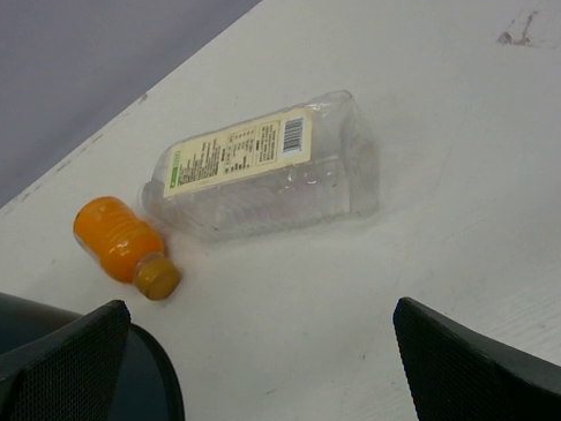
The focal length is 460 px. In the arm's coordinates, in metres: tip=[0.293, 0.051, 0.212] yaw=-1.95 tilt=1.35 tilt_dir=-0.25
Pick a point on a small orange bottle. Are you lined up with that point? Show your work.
Small orange bottle: at (124, 243)
Going straight down, the gripper lands at: (416, 382)
Error right in the image ≈ -0.236 m
Error up in the image ≈ 0.136 m
Image right, in the arm's axes = (cos(yaw), sin(yaw)) = (cos(-1.95), sin(-1.95)) = (-0.370, -0.929)
Image up, in the arm's axes = (-sin(yaw), cos(yaw)) = (0.929, -0.370)
Move = error right × image right + error up × image up = -0.236 × (-0.370, -0.929) + 0.136 × (0.929, -0.370) = (0.214, 0.169) m
Goal = tip + move = (0.293, 0.051) + (0.214, 0.169) = (0.507, 0.220) m
Distance to move = √(0.214² + 0.169²) = 0.273 m
Lined up (within 0.02 m)? 0.273 ≥ 0.02, so no
